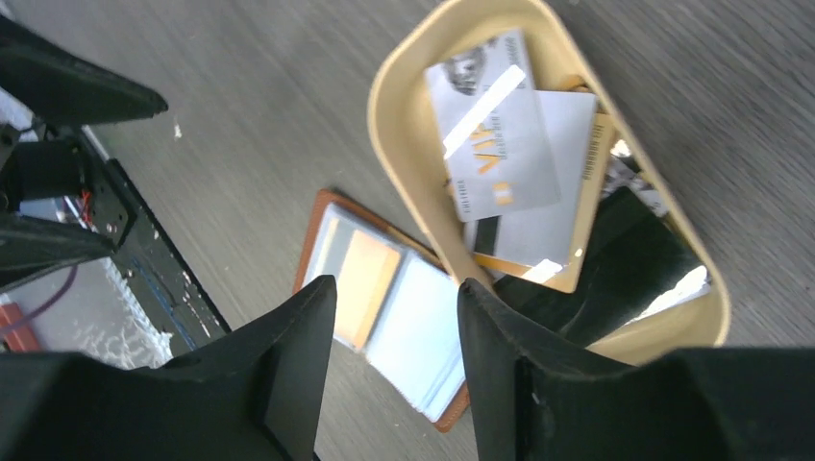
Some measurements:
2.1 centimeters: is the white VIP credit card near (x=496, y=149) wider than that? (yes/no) Yes.
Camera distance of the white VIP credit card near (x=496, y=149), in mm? 209
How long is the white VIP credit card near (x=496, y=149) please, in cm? 8.4
